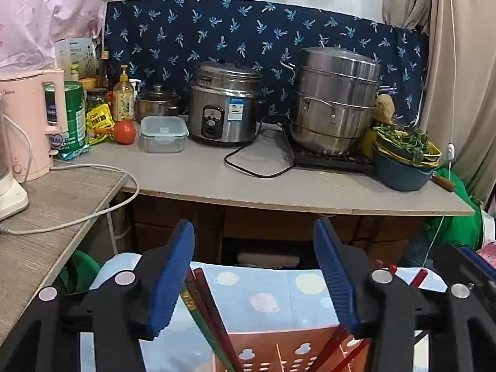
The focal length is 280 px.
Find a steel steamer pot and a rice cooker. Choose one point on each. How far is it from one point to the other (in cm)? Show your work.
Steel steamer pot: at (336, 82), depth ≈ 76.9 cm
Rice cooker: at (225, 90), depth ≈ 85.8 cm
Gap across the image ≈ 32.9 cm
Depth gap = 85.8 − 76.9 = 8.9 cm
Straight-line distance = √(gap across the image² + depth gap²) = √(32.9² + 8.9²) = 34.1 cm
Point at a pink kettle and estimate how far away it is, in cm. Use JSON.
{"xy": [21, 84], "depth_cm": 43.0}
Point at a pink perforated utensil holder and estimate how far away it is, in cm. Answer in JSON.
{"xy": [275, 358], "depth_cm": 21.7}
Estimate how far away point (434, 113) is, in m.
1.029
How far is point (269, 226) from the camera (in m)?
0.775
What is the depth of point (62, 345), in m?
0.049
